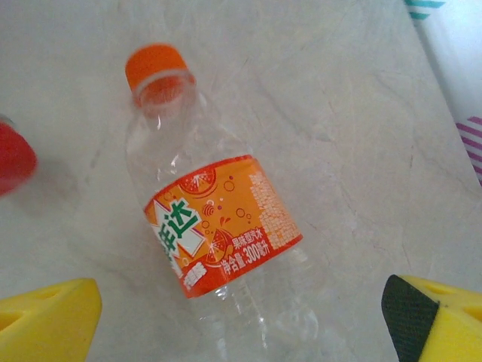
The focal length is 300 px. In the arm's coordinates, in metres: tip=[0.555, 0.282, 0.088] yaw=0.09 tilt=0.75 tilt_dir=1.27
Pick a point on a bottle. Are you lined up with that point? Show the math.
Bottle: at (227, 233)
Going straight down, the gripper lands at: (235, 291)
Offset right in the image: about -0.002 m
Offset up in the image: about 0.019 m
Image right, in the arm's axes = (cos(yaw), sin(yaw)) = (cos(0.09), sin(0.09)) = (0.996, 0.090)
Image up, in the arm's axes = (-sin(yaw), cos(yaw)) = (-0.090, 0.996)
Move = offset right * image right + offset up * image up = -0.002 * (0.996, 0.090) + 0.019 * (-0.090, 0.996) = (-0.004, 0.019) m
Target = tip + move = (0.555, 0.282) + (-0.004, 0.019) = (0.551, 0.301) m
Length of the move = sqrt((-0.004)^2 + 0.019^2) = 0.019 m
Lined up (within 0.02 m)? 0.019 < 0.02, so yes
